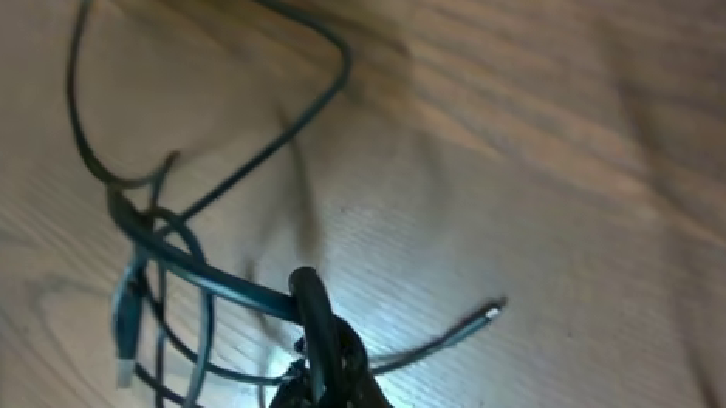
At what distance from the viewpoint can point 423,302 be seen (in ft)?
0.898

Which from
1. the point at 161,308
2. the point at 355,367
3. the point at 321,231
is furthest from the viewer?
the point at 161,308

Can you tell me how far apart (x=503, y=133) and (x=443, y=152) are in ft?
0.102

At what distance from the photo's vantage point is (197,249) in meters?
0.314

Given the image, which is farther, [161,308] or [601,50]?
[161,308]

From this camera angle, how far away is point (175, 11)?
1.068 ft

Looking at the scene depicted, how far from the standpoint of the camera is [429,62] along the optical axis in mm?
278

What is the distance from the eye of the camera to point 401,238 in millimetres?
278

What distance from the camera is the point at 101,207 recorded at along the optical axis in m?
0.339

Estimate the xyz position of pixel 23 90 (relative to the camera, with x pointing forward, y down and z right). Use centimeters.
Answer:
(36.4, -8.8, -26.1)

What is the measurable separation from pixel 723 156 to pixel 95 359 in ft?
1.270

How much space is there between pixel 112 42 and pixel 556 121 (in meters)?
0.292

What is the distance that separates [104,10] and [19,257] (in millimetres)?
198

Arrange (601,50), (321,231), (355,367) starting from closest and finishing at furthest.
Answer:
(355,367) < (601,50) < (321,231)

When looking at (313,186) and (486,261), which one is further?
(313,186)

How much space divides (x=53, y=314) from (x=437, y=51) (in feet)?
1.064

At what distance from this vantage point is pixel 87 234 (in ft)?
1.121

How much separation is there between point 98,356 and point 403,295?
0.226 m

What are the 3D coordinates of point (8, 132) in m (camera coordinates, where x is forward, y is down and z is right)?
(0.368, -0.057, -0.278)

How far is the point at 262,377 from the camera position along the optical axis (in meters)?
0.298

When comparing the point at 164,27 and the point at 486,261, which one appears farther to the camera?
the point at 164,27

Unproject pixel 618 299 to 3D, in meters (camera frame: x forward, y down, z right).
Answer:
(0.248, 0.045, 0.120)

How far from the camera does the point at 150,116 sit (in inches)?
12.95
